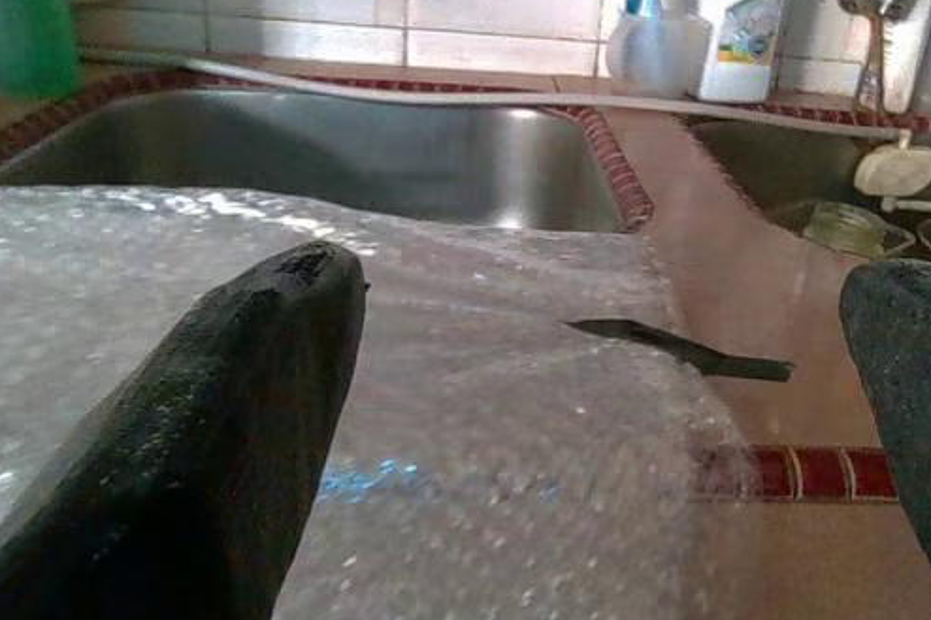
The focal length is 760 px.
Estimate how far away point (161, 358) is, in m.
0.069
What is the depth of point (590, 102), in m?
0.668
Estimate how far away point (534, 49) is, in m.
0.760
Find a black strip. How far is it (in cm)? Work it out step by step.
Pixel: (679, 347)
Edge pixels: (570, 322), (789, 379)
Span in pixels = sqrt((789 - 570)**2 + (379 - 322)**2) = 226 px
Physical span ~ 9.2 cm
Depth = focal length * physical span / span in pixels = 760 * 9.2 / 226 = 30.9 cm
